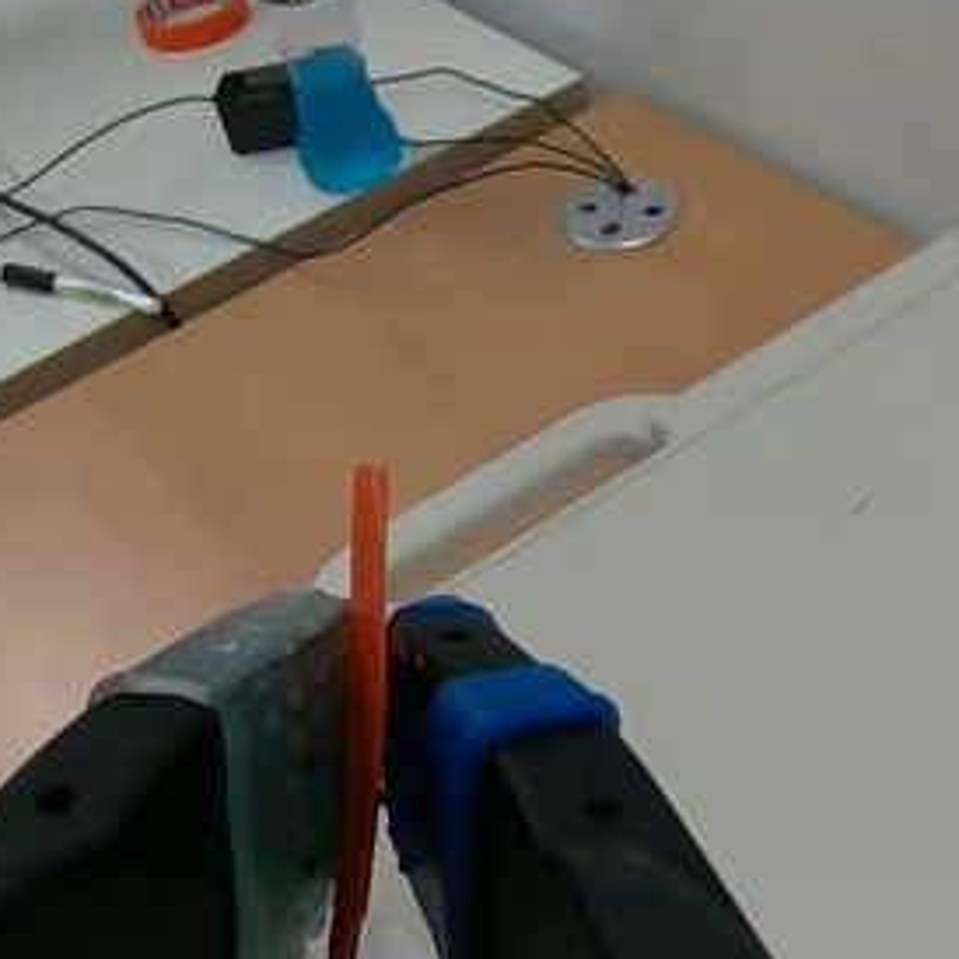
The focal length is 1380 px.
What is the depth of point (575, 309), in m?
0.808
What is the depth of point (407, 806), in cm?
12.0
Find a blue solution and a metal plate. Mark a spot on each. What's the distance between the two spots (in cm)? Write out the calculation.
Blue solution: pixel (348, 138), depth ≈ 90.2 cm
Metal plate: pixel (603, 222), depth ≈ 85.7 cm
Gap in the image plane ≈ 17.9 cm
Depth gap = 90.2 − 85.7 = 4.5 cm
Straight-line distance = √(gap in the image plane² + depth gap²) = √(17.9² + 4.5²) = 18.5 cm
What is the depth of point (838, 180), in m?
0.828
